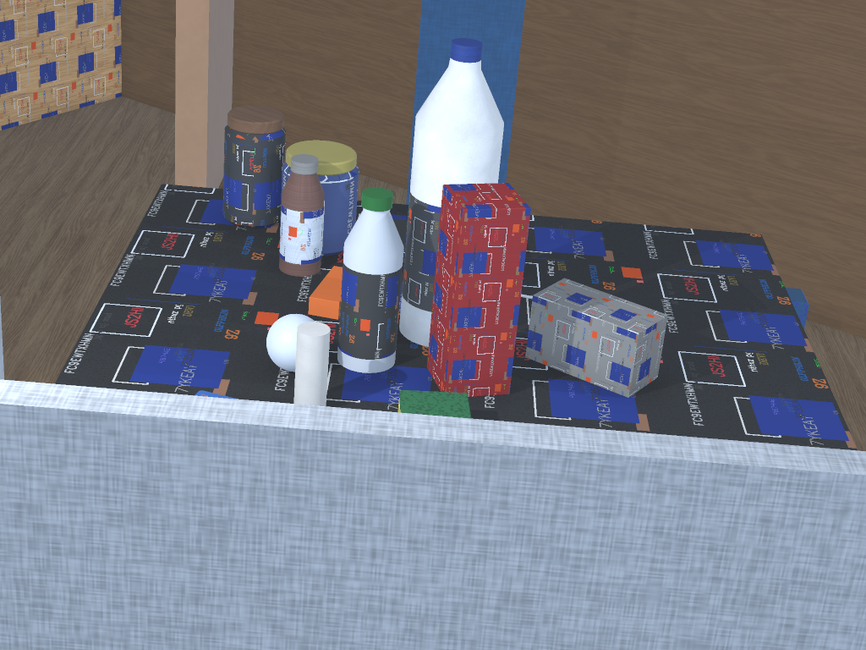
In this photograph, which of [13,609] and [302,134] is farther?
[302,134]

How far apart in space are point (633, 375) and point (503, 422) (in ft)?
2.829

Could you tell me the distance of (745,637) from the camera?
2.136 ft

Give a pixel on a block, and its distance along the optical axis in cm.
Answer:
(327, 295), 159.4 cm

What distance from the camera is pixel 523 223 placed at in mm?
1390

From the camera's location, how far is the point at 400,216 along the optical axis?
186.8 cm

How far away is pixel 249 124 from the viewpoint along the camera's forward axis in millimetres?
1734

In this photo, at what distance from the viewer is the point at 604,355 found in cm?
148.6

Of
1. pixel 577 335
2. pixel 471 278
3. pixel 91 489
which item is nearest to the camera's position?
pixel 91 489

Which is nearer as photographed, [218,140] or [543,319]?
[543,319]

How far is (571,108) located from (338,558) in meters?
3.643

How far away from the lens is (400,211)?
188.3 centimetres

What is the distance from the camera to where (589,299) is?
1516 millimetres

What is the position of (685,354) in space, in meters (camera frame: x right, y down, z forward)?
(0.266, 0.031, 1.584)

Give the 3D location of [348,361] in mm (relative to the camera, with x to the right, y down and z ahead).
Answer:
(-84, 37, 1489)

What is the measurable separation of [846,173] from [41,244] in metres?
2.114

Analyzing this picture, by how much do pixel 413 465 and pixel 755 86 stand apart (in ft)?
11.185

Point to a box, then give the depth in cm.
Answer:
(477,288), 140.7 cm

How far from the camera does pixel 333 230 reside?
1721 mm
